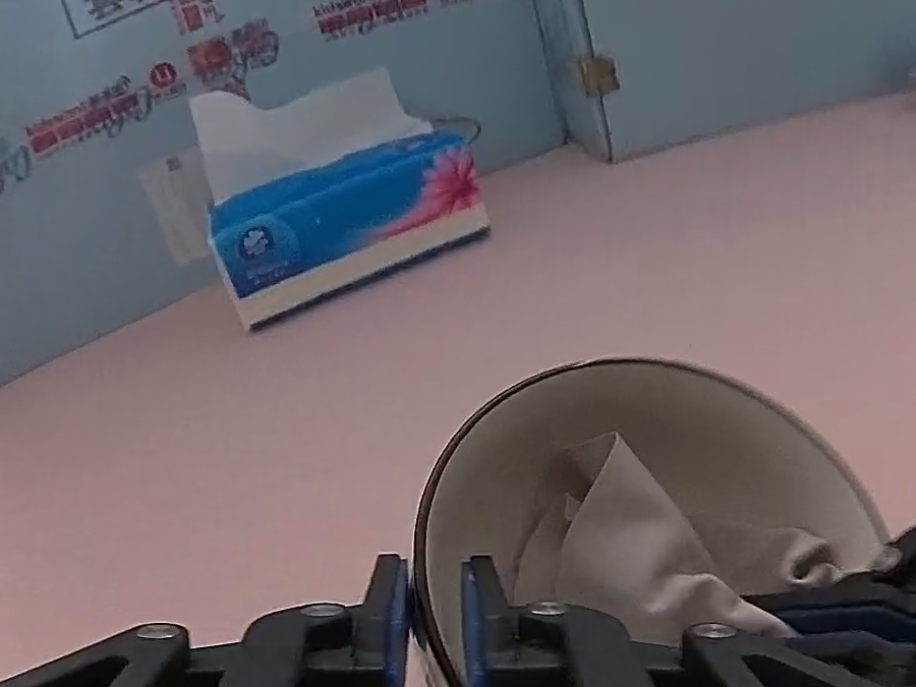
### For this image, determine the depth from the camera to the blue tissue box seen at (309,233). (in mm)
399 millimetres.

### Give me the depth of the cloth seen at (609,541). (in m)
0.17 metres.

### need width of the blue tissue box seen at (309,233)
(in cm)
7 centimetres.

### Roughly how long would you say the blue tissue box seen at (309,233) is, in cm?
15 centimetres.

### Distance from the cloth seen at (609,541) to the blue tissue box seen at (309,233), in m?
0.28 metres.

